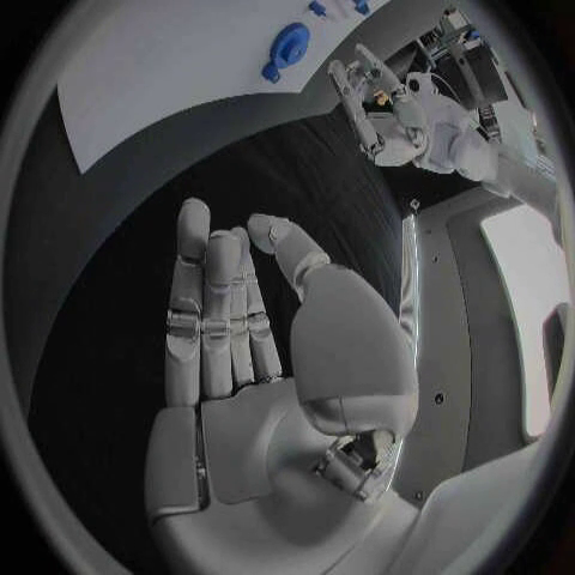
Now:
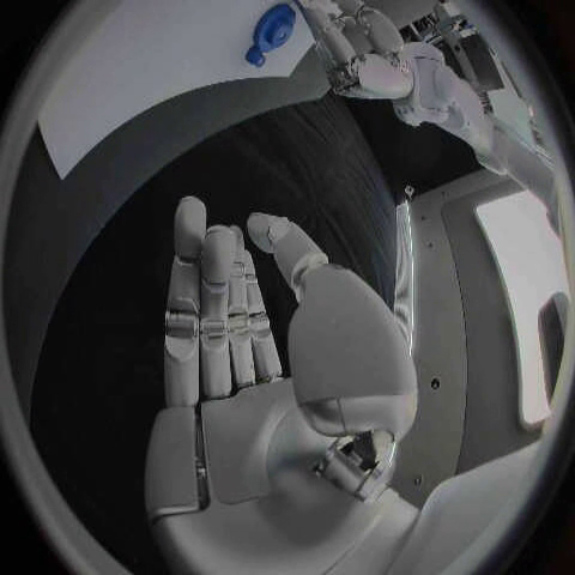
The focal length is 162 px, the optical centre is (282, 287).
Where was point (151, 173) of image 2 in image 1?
[167, 178]
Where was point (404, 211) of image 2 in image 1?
[410, 225]
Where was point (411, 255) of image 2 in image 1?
[416, 269]
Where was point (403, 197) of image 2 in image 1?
[408, 210]
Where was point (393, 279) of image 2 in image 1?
[398, 291]
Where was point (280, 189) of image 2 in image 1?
[289, 201]
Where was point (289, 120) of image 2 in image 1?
[298, 133]
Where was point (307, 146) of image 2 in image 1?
[315, 159]
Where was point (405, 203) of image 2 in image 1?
[411, 216]
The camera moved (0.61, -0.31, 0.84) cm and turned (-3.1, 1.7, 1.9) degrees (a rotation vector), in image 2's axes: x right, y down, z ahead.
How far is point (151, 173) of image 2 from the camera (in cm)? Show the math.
In image 1: (167, 178)
Lens distortion: too large to triangulate
Estimated depth: about 16.7 cm
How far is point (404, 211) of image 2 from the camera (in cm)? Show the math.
In image 1: (410, 225)
Lens distortion: too large to triangulate
Estimated depth: about 243.3 cm
